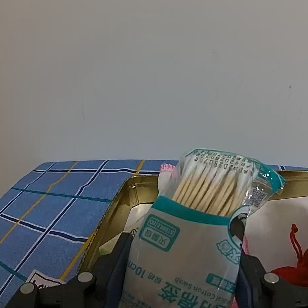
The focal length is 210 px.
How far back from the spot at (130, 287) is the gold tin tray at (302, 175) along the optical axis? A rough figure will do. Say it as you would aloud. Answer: twelve centimetres
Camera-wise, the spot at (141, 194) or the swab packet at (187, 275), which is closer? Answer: the swab packet at (187, 275)
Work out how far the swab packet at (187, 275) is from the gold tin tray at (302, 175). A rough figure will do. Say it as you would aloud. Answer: twenty centimetres
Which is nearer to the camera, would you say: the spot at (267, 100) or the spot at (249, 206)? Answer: the spot at (249, 206)
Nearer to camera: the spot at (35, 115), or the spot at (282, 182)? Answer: the spot at (282, 182)
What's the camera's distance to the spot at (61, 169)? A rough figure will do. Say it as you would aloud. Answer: forty-one centimetres
